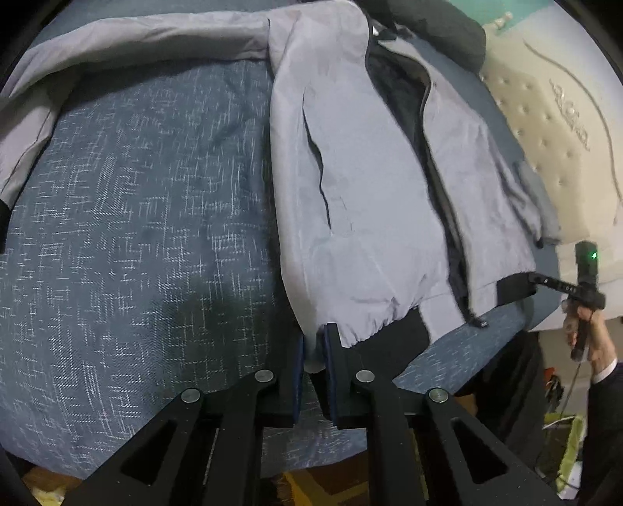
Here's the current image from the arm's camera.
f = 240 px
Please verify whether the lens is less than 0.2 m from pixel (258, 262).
Yes
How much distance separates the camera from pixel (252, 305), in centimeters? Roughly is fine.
Approximately 15 cm
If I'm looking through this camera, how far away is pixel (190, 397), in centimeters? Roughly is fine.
Approximately 6 cm
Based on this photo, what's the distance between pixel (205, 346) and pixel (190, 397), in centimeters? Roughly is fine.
Approximately 8 cm
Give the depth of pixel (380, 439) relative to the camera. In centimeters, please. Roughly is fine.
Approximately 5 cm
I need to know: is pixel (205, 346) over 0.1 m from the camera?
Yes
